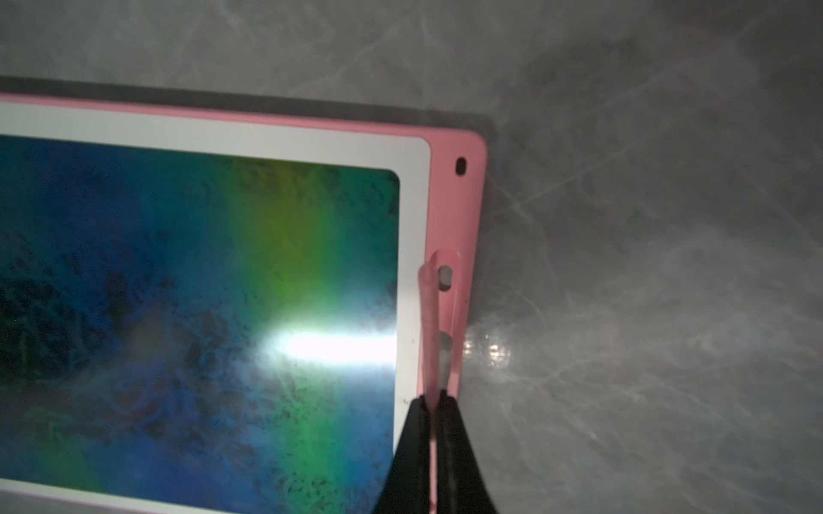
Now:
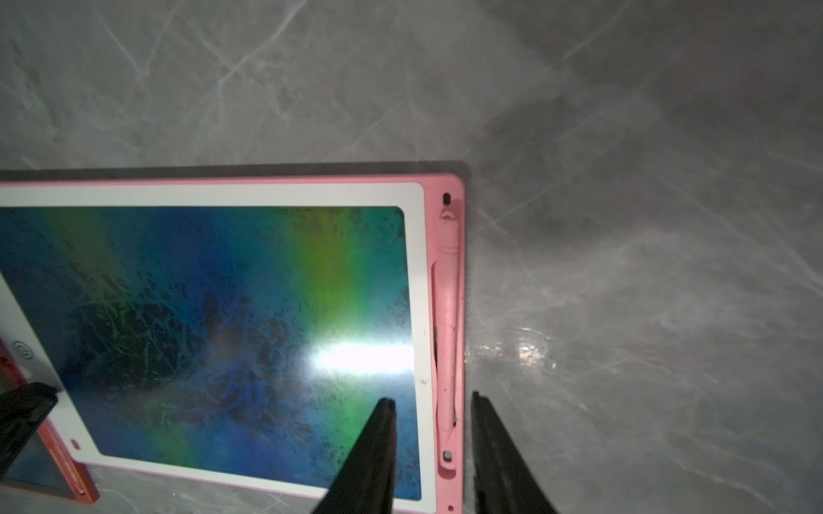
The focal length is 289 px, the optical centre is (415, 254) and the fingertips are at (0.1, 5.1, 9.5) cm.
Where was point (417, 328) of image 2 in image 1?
[403, 335]
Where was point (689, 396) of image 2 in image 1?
[715, 430]
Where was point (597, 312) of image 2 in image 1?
[629, 328]
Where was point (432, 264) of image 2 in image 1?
[432, 255]
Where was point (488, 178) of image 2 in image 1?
[518, 144]
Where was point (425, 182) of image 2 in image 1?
[434, 139]
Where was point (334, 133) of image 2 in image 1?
[307, 54]
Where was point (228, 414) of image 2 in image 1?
[143, 430]
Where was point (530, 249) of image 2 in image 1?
[559, 244]
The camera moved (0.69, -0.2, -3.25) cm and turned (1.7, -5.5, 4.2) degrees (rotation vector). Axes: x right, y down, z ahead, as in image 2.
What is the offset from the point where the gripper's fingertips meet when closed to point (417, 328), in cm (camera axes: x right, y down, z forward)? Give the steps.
Same point in image 1: (403, 335)
Lens distortion: small
Without the rotation = (403, 335) rotated by (-1.7, 5.5, -4.2) degrees = (437, 344)
Disparity in x = 437 − 417 = 20 px
Pixels from centre = 437 − 415 = 22 px
Depth = (focal length × move right − pixels from centre × move ahead) ÷ disparity = (289 × 0.69 − 22 × (-3.25)) ÷ 20 = (199.41 − (-71.5)) ÷ 20 = 270.91 ÷ 20 = 13.5 cm
Right of the camera ≈ 0.1 cm
Down from the camera ≈ 3.3 cm
From the fingertips = (right, down, depth) − fingertips = (0.1, 3.3, 13.5) − (0.1, 5.1, 9.5) = (0.0, -1.8, 4.0) cm
If I closed now, would that point be between the fingertips? no
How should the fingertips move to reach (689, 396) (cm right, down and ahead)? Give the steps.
Same point in image 1: (715, 430)
Lens distortion: small
Without the rotation = (715, 430) rotated by (-1.7, 5.5, -4.2) degrees = (801, 437)
Disparity in x = 801 − 689 = 112 px
Pixels from centre = 801 − 415 = 386 px
Depth = (focal length × move right − pixels from centre × move ahead) ÷ disparity = (289 × 0.69 − 386 × (-3.25)) ÷ 112 = (199.41 − (-1254.5)) ÷ 112 = 1453.91 ÷ 112 = 13.0 cm
Right of the camera ≈ 12.4 cm
Down from the camera ≈ 6.0 cm
From the fingertips = (right, down, depth) − fingertips = (12.4, 6.0, 13.0) − (0.1, 5.1, 9.5) = (12.3, 0.9, 3.5) cm
If I closed now, would that point be between the fingertips? no
